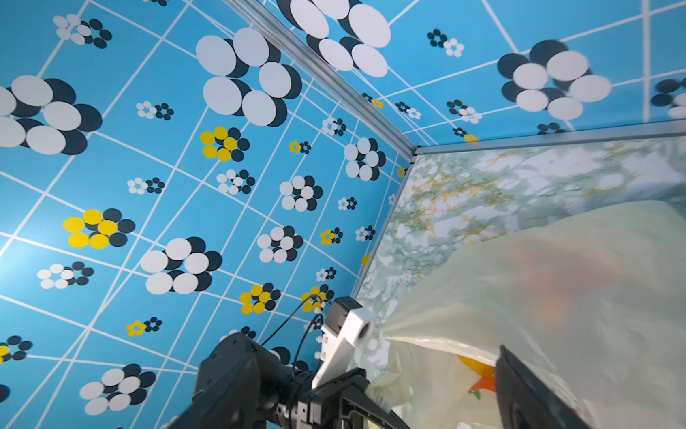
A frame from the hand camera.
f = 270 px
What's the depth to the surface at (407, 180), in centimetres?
The surface at (407, 180) is at a depth of 82.1 centimetres.

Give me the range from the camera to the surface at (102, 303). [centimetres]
From where the picture was taken, the surface at (102, 303) is about 62.4 centimetres away.

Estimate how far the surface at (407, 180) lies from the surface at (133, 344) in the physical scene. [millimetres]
In the real scene, the surface at (133, 344) and the surface at (407, 180) are separated by 770 millimetres, point to point.

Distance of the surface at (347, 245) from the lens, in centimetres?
The surface at (347, 245) appears at a camera distance of 86.1 centimetres.

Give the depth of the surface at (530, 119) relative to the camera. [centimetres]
Measured from the camera, the surface at (530, 119) is 51.9 centimetres away.

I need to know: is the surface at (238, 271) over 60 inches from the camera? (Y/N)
N

